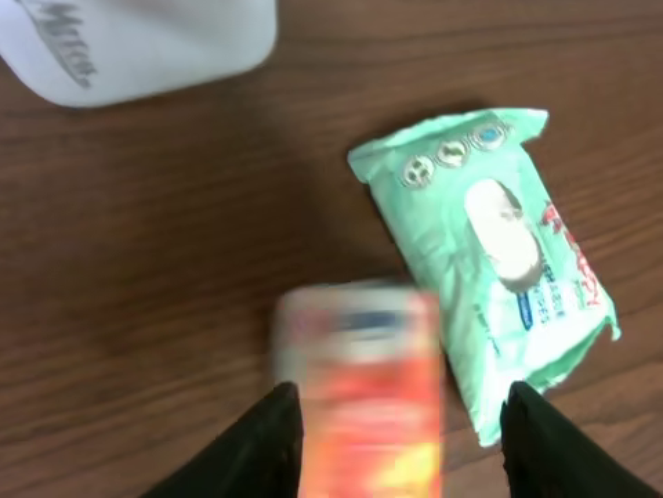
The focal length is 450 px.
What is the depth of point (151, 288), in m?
0.161
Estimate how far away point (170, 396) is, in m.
0.156
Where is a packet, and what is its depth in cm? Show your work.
Location: (485, 242)
Opposite edges: (439, 118), (561, 380)
Apparent span = sqrt((561 - 439)^2 + (380 - 118)^2) = 289 px
Physical span ≈ 11.3 cm
Depth = focal length * physical span / apparent span = 450 * 11.3 / 289 = 17.6 cm
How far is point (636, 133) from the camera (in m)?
0.247
